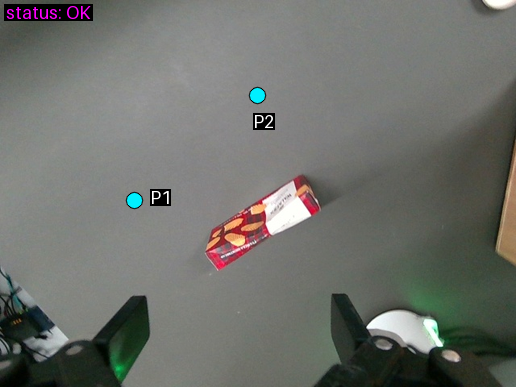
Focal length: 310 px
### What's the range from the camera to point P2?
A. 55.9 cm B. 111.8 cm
A

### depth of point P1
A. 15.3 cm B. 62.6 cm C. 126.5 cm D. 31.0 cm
B

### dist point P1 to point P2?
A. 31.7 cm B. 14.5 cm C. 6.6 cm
A

